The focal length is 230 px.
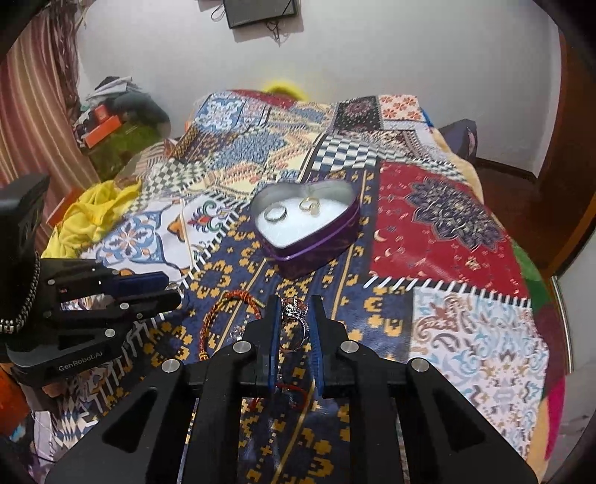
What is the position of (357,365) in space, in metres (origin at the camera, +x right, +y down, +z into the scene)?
(0.023, 0.041, 0.069)

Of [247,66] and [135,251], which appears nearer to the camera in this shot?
[135,251]

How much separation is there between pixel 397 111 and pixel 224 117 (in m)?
0.498

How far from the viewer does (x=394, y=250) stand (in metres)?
0.173

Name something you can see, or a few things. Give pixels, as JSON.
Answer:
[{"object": "wall-mounted screen", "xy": [260, 10]}, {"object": "silver ring", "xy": [296, 318]}]

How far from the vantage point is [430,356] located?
0.106m

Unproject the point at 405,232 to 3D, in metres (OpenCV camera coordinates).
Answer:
(0.101, -0.012, 0.185)

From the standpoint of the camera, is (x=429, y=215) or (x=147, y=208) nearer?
(x=429, y=215)

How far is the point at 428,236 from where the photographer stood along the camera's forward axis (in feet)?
0.571

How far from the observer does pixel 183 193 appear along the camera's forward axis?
0.301 m

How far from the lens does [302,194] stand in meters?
0.223

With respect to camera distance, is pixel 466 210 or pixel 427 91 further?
pixel 427 91

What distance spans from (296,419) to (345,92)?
4.819 ft

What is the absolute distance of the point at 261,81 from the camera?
114.7 cm

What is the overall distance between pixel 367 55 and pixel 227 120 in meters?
0.998

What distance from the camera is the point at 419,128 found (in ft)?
1.596

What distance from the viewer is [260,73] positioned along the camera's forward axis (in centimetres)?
110.4

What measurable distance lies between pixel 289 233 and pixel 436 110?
1.500m
